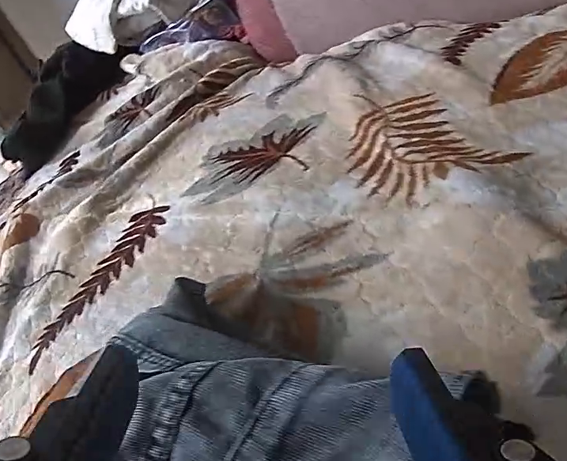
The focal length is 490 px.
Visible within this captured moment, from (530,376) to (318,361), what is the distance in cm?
12.8

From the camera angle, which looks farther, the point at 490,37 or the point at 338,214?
the point at 490,37

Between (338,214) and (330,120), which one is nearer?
(338,214)

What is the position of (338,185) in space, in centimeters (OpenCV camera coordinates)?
(4.7, -3.8, 40.7)

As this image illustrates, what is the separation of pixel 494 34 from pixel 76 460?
551 millimetres

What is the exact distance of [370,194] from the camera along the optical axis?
1.244 ft

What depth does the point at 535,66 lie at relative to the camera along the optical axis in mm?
395

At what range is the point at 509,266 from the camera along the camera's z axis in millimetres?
267

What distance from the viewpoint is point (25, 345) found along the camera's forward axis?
1.421 feet

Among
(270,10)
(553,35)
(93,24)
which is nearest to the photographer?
(553,35)

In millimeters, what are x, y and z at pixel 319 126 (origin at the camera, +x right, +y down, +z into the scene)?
(38, -106, 487)

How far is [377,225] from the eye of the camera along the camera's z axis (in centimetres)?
35.1

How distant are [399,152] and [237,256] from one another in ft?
0.518

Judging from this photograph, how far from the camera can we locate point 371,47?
0.564 metres

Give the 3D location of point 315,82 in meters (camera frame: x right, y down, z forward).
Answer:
(0.040, -0.176, 0.561)

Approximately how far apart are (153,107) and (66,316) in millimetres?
388

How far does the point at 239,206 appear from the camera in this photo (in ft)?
1.455

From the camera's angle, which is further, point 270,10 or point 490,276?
point 270,10

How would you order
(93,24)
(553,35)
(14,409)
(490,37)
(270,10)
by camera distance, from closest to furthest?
(14,409) < (553,35) < (490,37) < (270,10) < (93,24)

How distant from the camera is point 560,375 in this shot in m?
0.213

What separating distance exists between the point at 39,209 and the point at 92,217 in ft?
0.487

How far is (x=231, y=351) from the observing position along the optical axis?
0.253 meters

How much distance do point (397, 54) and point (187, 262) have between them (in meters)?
0.327
